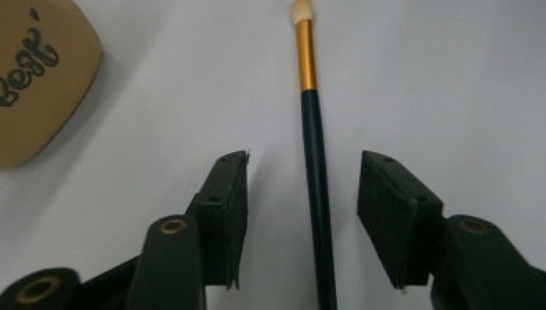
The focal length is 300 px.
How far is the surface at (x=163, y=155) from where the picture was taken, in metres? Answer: 0.125m
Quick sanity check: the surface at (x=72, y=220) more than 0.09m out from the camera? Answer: yep
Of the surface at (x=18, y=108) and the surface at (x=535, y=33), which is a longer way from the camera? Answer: the surface at (x=535, y=33)
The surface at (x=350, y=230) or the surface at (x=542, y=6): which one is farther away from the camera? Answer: the surface at (x=542, y=6)
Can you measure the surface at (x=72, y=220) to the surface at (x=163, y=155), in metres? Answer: 0.044m
